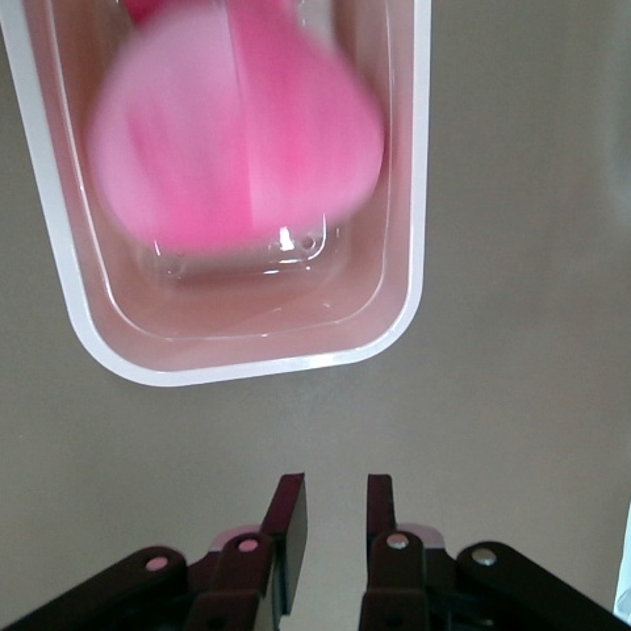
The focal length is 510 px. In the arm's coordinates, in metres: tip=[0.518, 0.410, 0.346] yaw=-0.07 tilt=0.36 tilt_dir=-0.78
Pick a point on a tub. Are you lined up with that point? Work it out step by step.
Tub: at (408, 264)
Where the gripper would land: (254, 264)
Offset right in the image ≈ 0.101 m
Offset up in the image ≈ 0.023 m
Image right, in the arm's axes = (cos(yaw), sin(yaw)) = (cos(-0.07), sin(-0.07)) = (0.998, -0.070)
Image up, in the arm's axes = (-sin(yaw), cos(yaw)) = (0.070, 0.998)
Move = offset right * image right + offset up * image up = 0.101 * (0.998, -0.070) + 0.023 * (0.070, 0.998) = (0.102, 0.016) m
New position = tip + move = (0.518, 0.410) + (0.102, 0.016) = (0.620, 0.426) m
Length of the move = sqrt(0.102^2 + 0.016^2) = 0.103 m
Lined up (within 0.02 m)? 0.103 >= 0.02, so no
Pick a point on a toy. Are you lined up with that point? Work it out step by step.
Toy: at (237, 145)
Where the gripper would land: (254, 264)
Offset right in the image ≈ -0.011 m
Offset up in the image ≈ 0.106 m
Image right, in the arm's axes = (cos(yaw), sin(yaw)) = (cos(-0.07), sin(-0.07)) = (0.998, -0.070)
Image up, in the arm's axes = (-sin(yaw), cos(yaw)) = (0.070, 0.998)
Move = offset right * image right + offset up * image up = -0.011 * (0.998, -0.070) + 0.106 * (0.070, 0.998) = (-0.004, 0.107) m
New position = tip + move = (0.518, 0.410) + (-0.004, 0.107) = (0.514, 0.517) m
Length of the move = sqrt((-0.004)^2 + 0.107^2) = 0.107 m
Lined up (within 0.02 m)? 0.107 >= 0.02, so no
